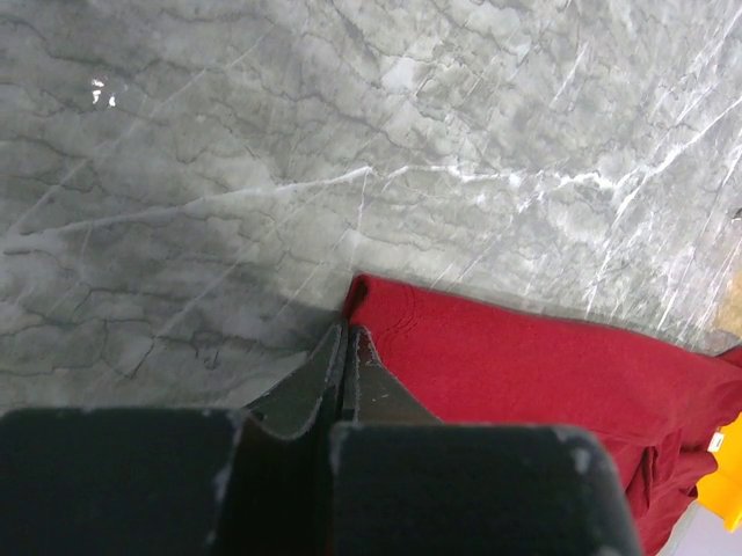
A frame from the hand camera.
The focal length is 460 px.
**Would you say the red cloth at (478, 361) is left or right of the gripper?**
The red cloth? right.

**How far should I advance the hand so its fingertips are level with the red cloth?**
2.2 centimeters in the pointing direction.

